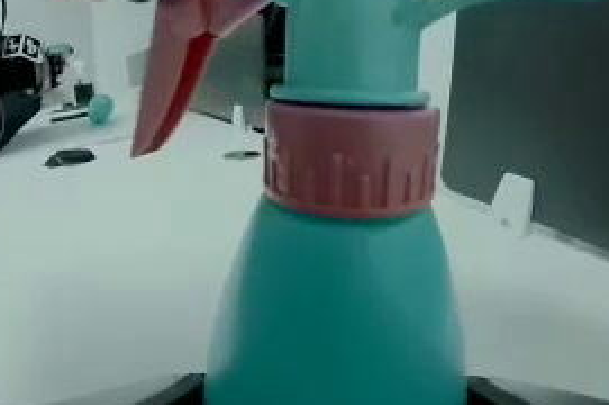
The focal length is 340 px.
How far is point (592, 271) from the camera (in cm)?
25.2
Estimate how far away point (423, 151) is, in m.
0.072
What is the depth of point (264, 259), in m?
0.074
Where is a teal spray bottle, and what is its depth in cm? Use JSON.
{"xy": [335, 365], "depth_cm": 6.8}
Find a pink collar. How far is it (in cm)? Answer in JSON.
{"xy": [349, 158], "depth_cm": 6.7}
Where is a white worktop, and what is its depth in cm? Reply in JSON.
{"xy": [61, 255], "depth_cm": 26.7}
